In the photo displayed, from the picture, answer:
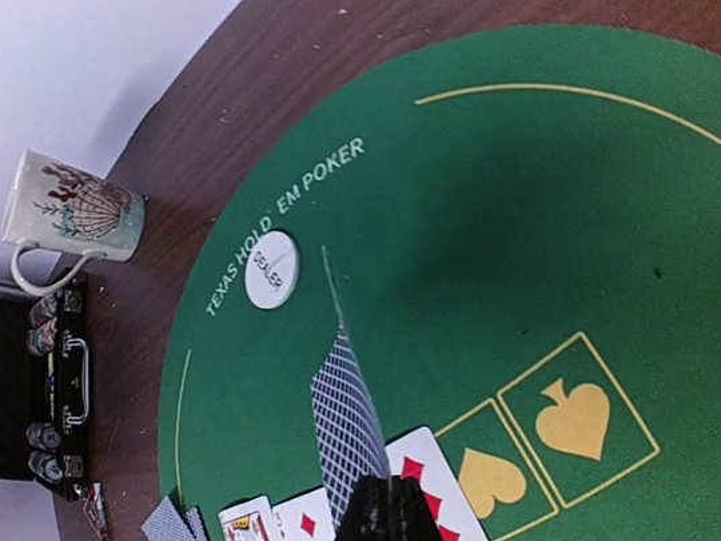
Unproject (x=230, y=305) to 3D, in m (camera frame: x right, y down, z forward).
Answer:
(-0.087, 0.024, 0.296)

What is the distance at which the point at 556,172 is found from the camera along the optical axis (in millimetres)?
172

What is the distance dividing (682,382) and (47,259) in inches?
34.98

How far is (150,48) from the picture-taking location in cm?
42.7

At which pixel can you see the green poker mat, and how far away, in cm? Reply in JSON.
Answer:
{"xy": [509, 202], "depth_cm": 18.3}

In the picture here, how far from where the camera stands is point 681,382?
0.417 ft

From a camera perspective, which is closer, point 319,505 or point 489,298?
point 489,298

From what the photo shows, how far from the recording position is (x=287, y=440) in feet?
0.791

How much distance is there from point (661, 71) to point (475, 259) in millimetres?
116

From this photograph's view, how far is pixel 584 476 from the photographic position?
0.468 feet

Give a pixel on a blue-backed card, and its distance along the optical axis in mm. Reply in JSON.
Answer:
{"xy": [346, 422], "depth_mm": 126}

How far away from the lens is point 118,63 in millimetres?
430

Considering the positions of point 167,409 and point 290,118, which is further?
point 167,409

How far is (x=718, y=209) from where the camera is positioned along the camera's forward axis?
0.127 m

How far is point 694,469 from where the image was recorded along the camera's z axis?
0.117 metres

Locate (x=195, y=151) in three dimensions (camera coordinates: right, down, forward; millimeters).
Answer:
(-149, -105, 381)

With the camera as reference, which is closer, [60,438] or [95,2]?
[95,2]

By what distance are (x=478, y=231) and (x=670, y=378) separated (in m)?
0.100

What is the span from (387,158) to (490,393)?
0.128m
